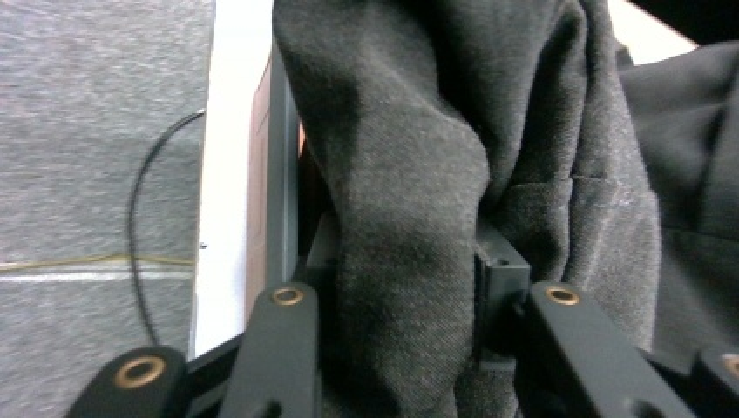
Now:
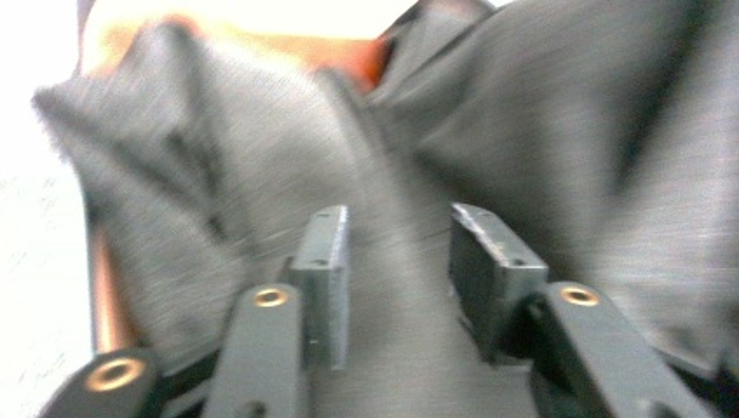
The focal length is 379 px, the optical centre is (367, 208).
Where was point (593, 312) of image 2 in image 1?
on the gripper
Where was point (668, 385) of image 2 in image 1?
on the gripper
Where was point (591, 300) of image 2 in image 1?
on the gripper
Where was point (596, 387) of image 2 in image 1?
on the gripper
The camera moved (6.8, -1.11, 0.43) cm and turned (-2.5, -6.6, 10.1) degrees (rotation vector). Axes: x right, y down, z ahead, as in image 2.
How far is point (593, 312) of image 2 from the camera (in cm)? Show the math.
Match in image 1: it moves with the camera, so can't triangulate
Depth ≈ 6.5 cm
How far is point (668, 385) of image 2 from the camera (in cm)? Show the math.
Match in image 1: it moves with the camera, so can't triangulate
Depth ≈ 4.9 cm
